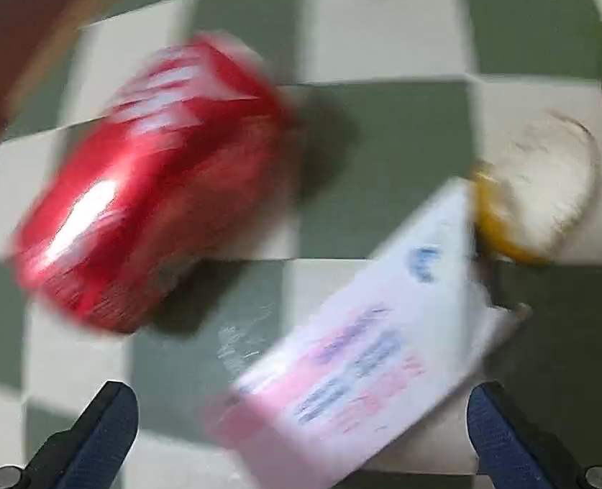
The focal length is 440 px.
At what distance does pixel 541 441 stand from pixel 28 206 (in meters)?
0.280

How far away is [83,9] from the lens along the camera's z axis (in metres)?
0.628

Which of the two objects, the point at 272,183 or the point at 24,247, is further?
the point at 272,183

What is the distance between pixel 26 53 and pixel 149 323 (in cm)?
121.8

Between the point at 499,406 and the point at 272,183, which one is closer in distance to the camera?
the point at 499,406

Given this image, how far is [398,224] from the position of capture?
174 mm

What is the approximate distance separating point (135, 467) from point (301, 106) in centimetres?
18.7

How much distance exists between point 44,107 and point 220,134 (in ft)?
0.610

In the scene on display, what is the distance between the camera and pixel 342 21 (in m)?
0.204

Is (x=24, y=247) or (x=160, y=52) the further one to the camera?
(x=160, y=52)

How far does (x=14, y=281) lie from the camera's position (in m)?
0.227

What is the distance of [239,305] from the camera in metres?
0.184

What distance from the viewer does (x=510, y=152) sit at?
0.164 m

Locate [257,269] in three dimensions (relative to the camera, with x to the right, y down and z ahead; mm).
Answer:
(-18, 10, 185)

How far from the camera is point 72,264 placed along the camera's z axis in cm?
14.5

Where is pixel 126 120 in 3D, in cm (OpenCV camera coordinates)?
(-6.2, -4.5, 14.5)

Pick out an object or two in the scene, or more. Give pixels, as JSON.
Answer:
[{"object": "pink-and-white box", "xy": [355, 357]}]

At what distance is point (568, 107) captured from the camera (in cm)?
16.4
